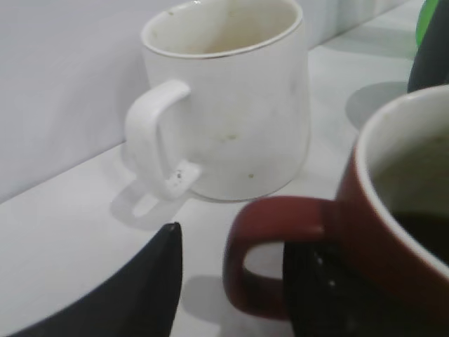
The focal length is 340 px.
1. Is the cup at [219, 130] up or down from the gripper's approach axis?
up
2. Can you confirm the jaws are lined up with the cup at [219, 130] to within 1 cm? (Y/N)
N
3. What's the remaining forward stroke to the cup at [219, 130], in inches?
around 2.0 in
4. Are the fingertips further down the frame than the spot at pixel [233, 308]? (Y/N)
N
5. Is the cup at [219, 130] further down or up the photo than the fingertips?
up
